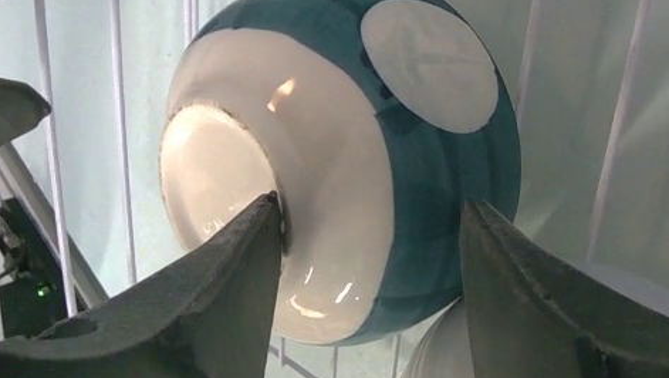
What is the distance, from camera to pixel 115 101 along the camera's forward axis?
0.372 metres

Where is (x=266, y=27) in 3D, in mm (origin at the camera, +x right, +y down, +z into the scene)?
(-17, -40, 152)

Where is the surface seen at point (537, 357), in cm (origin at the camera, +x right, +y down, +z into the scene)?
(2.6, 2.1, 7.8)

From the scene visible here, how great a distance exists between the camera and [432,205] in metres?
0.150

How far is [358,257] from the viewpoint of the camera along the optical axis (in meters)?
0.153

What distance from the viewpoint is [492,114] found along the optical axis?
0.156 meters

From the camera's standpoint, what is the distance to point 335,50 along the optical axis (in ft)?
0.477

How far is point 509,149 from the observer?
6.40 inches

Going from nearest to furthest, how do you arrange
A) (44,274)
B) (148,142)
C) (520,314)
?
(520,314) → (148,142) → (44,274)

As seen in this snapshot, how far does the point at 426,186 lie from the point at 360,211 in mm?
17

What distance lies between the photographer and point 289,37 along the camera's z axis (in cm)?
14.8

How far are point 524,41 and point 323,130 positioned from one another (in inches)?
3.23

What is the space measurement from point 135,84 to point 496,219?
29.3 cm

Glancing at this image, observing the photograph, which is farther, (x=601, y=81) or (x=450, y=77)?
(x=601, y=81)

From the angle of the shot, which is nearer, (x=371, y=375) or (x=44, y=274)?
(x=371, y=375)

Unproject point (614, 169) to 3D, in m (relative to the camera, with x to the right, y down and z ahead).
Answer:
(0.084, -0.006, 0.178)

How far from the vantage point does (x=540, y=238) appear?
20.2 centimetres

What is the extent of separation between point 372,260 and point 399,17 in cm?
6.1

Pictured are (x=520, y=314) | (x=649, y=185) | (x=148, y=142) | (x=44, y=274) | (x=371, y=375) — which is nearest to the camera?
(x=520, y=314)

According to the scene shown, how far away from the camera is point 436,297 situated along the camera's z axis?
166 millimetres

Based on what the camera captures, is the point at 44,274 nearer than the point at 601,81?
No

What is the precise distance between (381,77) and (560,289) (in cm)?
7.4
